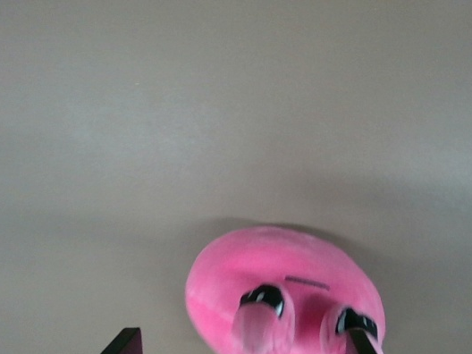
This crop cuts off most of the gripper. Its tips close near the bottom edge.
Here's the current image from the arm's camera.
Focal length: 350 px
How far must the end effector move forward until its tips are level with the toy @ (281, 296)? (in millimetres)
I'd say 75 mm.
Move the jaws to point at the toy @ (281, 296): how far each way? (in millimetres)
Slide 21 mm to the right and 2 mm up.
